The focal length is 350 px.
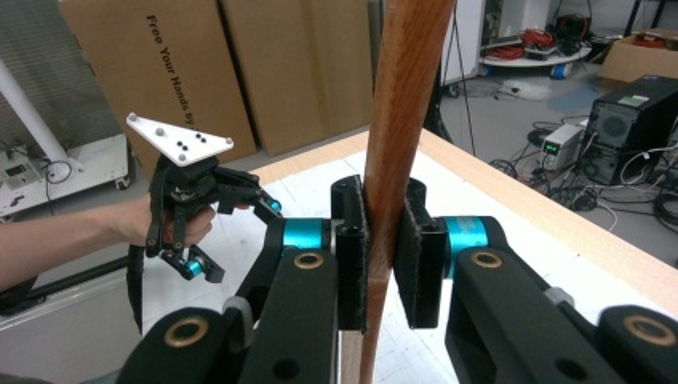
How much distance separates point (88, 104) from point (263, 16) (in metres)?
1.602

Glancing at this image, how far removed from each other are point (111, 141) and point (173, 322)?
2968mm

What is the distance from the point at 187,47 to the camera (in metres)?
1.760

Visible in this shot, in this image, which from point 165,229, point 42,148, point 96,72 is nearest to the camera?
point 165,229

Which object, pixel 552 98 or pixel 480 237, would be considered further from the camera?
pixel 552 98

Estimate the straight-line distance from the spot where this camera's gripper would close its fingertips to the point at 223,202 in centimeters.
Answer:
30.9

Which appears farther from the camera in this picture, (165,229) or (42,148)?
(42,148)

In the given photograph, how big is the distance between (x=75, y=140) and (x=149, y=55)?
52.01 inches

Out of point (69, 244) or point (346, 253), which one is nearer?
point (346, 253)

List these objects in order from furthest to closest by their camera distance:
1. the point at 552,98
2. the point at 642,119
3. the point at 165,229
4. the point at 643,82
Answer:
the point at 552,98 → the point at 643,82 → the point at 642,119 → the point at 165,229

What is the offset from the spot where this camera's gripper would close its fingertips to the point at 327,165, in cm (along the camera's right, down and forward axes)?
(-3.2, -6.0, 56.0)

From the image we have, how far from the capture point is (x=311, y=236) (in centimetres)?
8.6

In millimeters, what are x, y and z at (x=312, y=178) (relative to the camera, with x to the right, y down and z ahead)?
(-48, -26, 644)

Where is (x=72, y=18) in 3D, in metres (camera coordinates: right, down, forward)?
(-1.156, -0.755, 1.497)

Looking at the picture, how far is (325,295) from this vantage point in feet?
0.198

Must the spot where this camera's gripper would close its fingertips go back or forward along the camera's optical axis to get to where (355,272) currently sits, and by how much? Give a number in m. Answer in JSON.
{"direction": "back", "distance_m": 0.031}

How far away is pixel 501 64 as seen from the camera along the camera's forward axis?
267.7 centimetres

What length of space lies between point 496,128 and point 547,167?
1.841ft

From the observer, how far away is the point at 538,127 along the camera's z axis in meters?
2.064

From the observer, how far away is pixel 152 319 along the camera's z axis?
42.9cm

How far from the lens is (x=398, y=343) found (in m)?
0.361

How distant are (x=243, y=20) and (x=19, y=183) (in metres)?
1.774

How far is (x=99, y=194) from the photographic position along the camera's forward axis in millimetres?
2063

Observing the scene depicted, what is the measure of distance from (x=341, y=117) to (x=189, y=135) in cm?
196.0

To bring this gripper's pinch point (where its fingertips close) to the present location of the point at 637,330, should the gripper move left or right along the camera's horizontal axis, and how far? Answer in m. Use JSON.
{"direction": "right", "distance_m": 0.036}

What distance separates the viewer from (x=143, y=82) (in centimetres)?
174.1

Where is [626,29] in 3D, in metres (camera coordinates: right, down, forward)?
(2.213, -1.253, 2.659)
